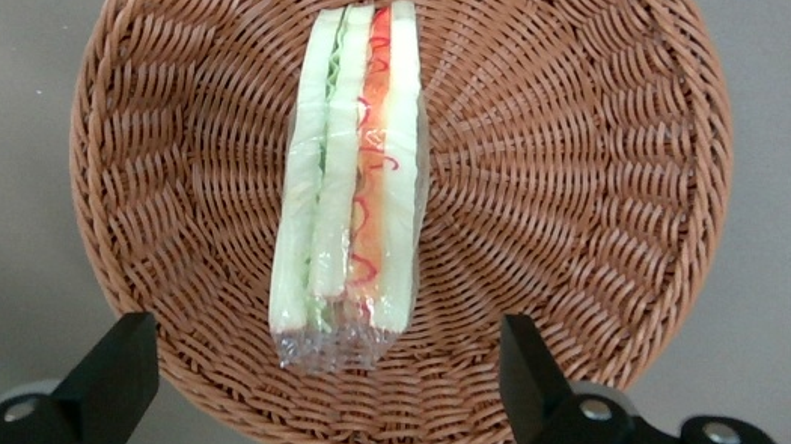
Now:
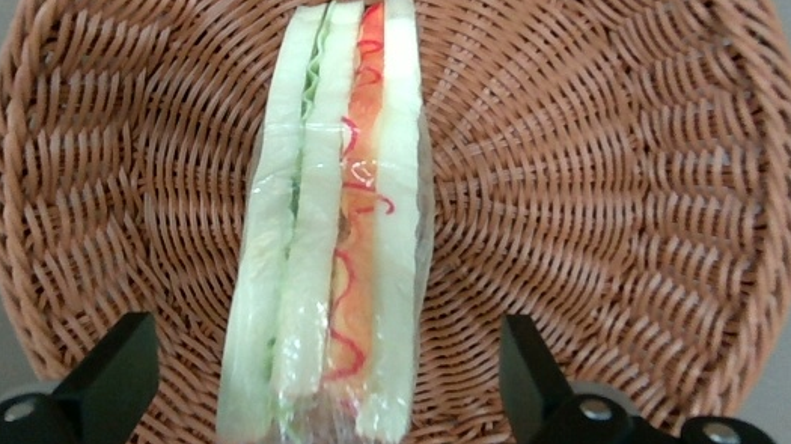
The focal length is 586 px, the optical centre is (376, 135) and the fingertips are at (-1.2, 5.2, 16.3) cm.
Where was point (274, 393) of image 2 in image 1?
[311, 294]
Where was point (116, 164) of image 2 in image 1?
[171, 139]
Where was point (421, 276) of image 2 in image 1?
[419, 215]
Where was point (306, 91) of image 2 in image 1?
[329, 77]
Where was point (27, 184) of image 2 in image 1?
[105, 152]
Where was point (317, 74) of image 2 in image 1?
[337, 64]
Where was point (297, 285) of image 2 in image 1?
[327, 217]
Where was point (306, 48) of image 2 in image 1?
[328, 44]
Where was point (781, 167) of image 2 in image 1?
[706, 138]
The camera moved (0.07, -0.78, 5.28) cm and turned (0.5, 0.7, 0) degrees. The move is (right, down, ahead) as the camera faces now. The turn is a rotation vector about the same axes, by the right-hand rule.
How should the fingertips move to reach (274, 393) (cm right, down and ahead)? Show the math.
In image 1: (311, 294)
Lens distortion: small
Without the rotation = (311, 294) rotated by (-0.5, -0.7, 0) degrees = (304, 300)
Disparity in y = 300 - 393 = -93 px
Pixels from centre = 300 - 135 = 165 px
Depth = (focal length × move down - pixels from centre × move ahead) / disparity = (586 × (-0.78) - 165 × 5.28) / (-93) = (-457.08 - 871.2) / (-93) = -1328.28 / (-93) = 14.3 cm
Right of the camera = (x - centre x) × depth / focal length = (274 - 376) × 14.3 / 586 = -2.5 cm
Down from the camera = (y - centre y) × depth / focal length = (393 - 135) × 14.3 / 586 = 6.3 cm
Offset = (right, down, depth) - fingertips = (-2.5, 6.3, 14.3) - (-1.2, 5.2, 16.3) = (-1.3, 1.1, -2.0) cm
Between the fingers? yes
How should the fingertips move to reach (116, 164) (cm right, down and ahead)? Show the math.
In image 1: (171, 139)
Lens distortion: small
Without the rotation = (171, 139) rotated by (-0.5, -0.7, 0) degrees = (163, 144)
Disparity in x = 163 - 116 = 47 px
Pixels from centre = 163 - 376 = -213 px
Depth = (focal length × move right - pixels from centre × move ahead) / disparity = (586 × 0.07 - (-213) × 5.28) / 47 = (41.02 - (-1124.64)) / 47 = 1165.66 / 47 = 24.8 cm
Right of the camera = (x - centre x) × depth / focal length = (116 - 376) × 24.8 / 586 = -11.0 cm
Down from the camera = (y - centre y) × depth / focal length = (164 - 135) × 24.8 / 586 = 1.2 cm
Offset = (right, down, depth) - fingertips = (-11.0, 1.2, 24.8) - (-1.2, 5.2, 16.3) = (-9.8, -4.0, 8.5) cm
Between the fingers? no
